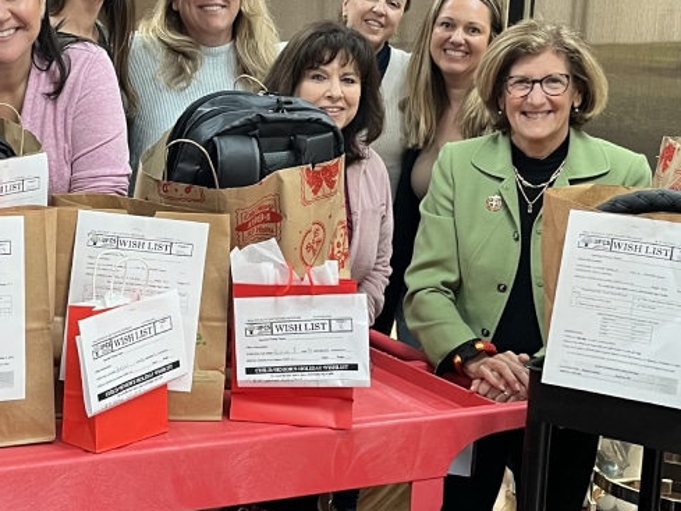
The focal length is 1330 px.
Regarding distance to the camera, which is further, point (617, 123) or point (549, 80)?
point (617, 123)

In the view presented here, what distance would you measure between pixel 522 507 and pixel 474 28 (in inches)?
51.9

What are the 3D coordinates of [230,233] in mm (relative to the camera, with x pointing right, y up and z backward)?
(-141, 29, -1698)

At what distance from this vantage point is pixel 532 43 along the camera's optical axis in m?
2.32

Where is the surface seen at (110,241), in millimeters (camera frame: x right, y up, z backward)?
(-283, 18, -1619)

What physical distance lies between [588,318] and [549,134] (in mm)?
596

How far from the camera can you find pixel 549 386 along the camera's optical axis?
188 centimetres

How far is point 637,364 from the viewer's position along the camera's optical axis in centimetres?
177

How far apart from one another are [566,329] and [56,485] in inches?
27.9

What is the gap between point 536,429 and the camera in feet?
6.22

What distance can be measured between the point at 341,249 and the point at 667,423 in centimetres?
48

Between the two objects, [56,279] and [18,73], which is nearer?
[56,279]

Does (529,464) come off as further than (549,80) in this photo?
No

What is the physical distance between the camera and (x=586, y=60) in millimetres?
2322

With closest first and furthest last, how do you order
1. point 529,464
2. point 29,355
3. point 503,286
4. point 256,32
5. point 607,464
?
point 29,355 → point 529,464 → point 503,286 → point 256,32 → point 607,464

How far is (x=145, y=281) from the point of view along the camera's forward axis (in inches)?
64.2

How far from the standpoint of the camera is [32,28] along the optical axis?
6.86ft

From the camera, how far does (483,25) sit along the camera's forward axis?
2.96m

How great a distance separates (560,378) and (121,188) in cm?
78

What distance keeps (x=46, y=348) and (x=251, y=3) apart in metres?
1.52

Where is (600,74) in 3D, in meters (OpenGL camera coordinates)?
(0.44, 0.31, -2.35)

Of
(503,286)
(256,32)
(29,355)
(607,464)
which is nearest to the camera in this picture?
(29,355)

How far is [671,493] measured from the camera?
3.94 m
